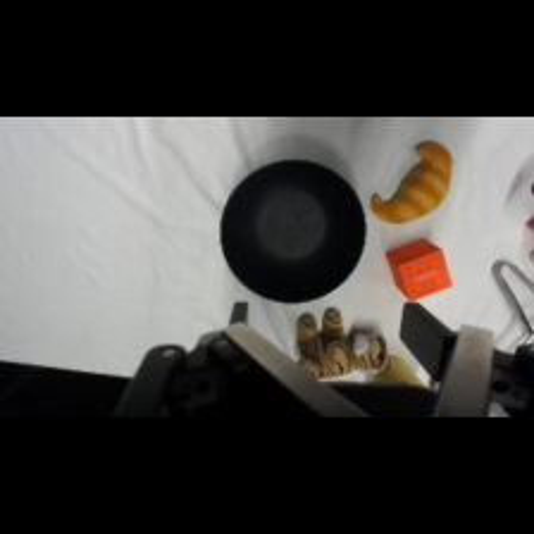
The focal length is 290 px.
For horizontal centring in the photo, must the yellow croissant @ [425, 187] travel left or right?
Left

If the robot picked up the black bowl @ [292, 232], which horizontal direction would it need to carry it to reach the yellow croissant @ [425, 187]?
Right

Camera stays still; the orange-red cube @ [420, 270] moves. Right or left to be horizontally centred?
Left

